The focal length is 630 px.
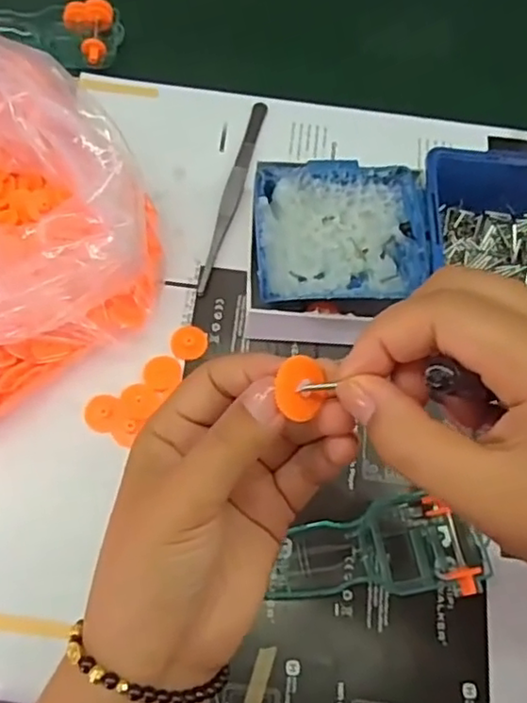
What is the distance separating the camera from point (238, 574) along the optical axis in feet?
0.808

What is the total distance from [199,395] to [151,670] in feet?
0.330

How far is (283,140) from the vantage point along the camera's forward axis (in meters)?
0.449

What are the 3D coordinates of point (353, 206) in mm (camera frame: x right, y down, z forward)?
(56, -91, 398)

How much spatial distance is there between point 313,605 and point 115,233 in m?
0.221

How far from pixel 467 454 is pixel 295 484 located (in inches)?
3.40

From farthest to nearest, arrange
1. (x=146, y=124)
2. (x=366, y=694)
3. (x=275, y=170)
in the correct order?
(x=146, y=124) → (x=275, y=170) → (x=366, y=694)

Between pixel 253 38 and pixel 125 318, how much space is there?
605 millimetres

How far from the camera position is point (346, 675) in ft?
1.073

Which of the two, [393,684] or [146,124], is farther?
[146,124]

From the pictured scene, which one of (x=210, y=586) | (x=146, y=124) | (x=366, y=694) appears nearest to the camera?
(x=210, y=586)

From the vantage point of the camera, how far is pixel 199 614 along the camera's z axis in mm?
227

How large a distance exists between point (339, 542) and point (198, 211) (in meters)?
0.230

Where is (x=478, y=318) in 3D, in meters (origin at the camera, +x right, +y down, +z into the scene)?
(0.063, -0.010, 0.189)

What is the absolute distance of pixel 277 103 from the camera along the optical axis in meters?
0.461

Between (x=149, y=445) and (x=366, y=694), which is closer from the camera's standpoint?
(x=149, y=445)

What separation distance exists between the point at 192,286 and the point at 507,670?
0.912ft

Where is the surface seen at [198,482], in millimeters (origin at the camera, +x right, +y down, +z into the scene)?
(-22, 45, 216)

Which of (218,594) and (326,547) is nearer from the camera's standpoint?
(218,594)

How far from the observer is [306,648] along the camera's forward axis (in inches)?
13.02

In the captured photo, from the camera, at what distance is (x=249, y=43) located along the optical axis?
0.830 metres

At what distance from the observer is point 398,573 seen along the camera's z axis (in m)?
0.346

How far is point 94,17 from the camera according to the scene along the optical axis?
0.477 meters
